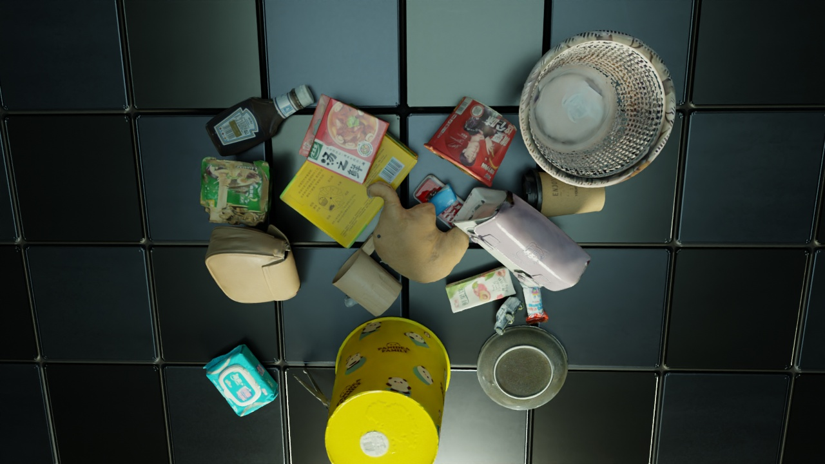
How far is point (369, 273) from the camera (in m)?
1.058
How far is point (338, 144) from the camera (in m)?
0.967
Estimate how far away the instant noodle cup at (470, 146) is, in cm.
100.9
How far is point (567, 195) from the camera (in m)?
0.998
